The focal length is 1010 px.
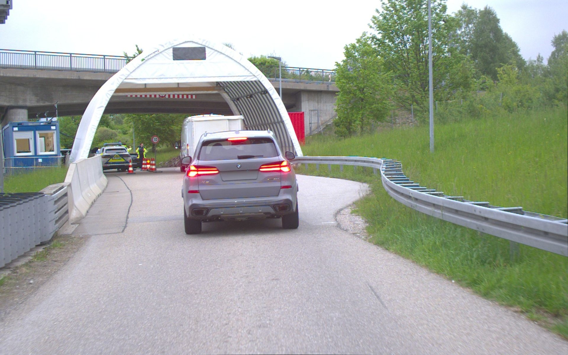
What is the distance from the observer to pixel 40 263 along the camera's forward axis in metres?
14.7

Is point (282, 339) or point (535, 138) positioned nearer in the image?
point (282, 339)

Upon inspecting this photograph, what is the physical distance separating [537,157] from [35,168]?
33.9 m

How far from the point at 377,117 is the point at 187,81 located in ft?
48.6

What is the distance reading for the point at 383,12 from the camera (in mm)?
66765

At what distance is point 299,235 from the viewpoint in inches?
666

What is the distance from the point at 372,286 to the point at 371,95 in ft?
164

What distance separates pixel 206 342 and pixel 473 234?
16.7 feet

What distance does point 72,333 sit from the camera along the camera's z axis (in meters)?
8.93

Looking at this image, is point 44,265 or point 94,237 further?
point 94,237

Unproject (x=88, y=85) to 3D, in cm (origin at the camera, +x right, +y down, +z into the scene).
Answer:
(-1295, -588, 6762)

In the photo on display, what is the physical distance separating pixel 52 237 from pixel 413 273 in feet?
24.1

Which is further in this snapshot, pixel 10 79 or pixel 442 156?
pixel 10 79

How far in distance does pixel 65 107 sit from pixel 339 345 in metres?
66.9

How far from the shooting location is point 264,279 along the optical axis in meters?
11.9

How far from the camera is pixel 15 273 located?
13.8m

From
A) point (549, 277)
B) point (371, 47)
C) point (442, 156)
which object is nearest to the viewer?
point (549, 277)

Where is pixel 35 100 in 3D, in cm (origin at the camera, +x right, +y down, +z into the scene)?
(-1592, -472, 6532)

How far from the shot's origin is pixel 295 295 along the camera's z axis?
10555 millimetres

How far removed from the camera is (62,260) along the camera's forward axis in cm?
1525

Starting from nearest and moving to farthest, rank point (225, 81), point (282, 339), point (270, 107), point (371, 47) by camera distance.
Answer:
point (282, 339), point (225, 81), point (270, 107), point (371, 47)

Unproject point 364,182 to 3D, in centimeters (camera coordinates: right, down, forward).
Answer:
(259, 28, 3191)

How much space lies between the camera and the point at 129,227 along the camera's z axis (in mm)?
20058
